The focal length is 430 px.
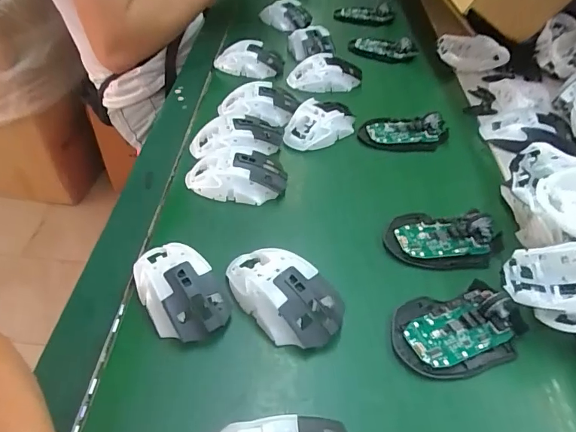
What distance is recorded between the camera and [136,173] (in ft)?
1.640

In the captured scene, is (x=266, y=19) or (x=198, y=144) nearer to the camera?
(x=198, y=144)

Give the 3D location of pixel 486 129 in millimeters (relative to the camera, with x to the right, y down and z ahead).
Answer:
(262, -115, 609)

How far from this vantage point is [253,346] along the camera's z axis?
360mm

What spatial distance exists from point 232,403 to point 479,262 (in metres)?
0.278

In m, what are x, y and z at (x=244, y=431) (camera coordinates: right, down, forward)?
(-0.030, 0.144, 0.282)

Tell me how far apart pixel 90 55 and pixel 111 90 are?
3.18 inches

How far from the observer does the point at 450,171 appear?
22.50 inches

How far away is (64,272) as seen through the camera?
1.402 meters

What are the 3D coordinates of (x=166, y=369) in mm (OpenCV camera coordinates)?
(-100, 126, 341)

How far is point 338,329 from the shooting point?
0.367 meters

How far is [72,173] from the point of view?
1517mm

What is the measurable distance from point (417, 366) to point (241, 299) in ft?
0.505

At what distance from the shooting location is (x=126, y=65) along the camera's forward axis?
72.6 centimetres

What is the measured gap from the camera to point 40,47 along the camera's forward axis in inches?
46.45

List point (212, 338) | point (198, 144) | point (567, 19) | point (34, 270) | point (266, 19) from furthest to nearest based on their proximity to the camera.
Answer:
point (34, 270) → point (266, 19) → point (567, 19) → point (198, 144) → point (212, 338)

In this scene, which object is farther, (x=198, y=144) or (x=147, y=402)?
(x=198, y=144)

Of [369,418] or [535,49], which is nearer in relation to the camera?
[369,418]

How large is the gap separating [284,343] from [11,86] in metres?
1.195

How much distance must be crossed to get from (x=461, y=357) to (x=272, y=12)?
73.9 cm

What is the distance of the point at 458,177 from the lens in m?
0.570

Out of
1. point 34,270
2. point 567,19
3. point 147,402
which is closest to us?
point 147,402

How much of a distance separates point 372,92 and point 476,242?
34.1cm
